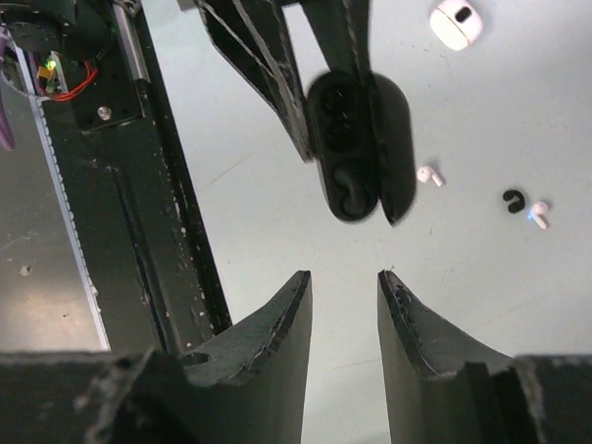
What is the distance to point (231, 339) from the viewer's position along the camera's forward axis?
0.09 metres

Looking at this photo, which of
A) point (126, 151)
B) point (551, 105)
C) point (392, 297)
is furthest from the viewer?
point (126, 151)

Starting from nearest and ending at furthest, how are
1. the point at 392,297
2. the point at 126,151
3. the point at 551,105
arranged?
1. the point at 392,297
2. the point at 551,105
3. the point at 126,151

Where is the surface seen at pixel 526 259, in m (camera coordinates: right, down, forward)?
(0.258, 0.042, 0.443)

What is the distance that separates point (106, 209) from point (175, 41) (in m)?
0.20

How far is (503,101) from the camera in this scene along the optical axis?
44.2 cm

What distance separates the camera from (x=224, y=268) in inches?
19.24

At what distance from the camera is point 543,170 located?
1.438 ft

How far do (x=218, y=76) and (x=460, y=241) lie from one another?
12.85 inches

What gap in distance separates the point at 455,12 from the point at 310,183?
9.32 inches

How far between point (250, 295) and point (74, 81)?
0.30 metres

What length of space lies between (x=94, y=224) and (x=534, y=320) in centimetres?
50.7

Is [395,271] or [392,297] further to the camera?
[395,271]

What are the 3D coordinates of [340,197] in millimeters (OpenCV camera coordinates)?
(20, -11, 183)

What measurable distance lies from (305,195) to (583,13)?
14.48 inches

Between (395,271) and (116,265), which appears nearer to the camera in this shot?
(395,271)

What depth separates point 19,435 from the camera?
0.03m

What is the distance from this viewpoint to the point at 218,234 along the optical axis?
1.603 feet

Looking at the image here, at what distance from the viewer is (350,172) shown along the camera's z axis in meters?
0.18

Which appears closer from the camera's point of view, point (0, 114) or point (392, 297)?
point (392, 297)

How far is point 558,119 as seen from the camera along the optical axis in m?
0.43

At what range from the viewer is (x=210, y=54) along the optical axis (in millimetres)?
484

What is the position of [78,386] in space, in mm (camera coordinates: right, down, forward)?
(-17, 13, 34)
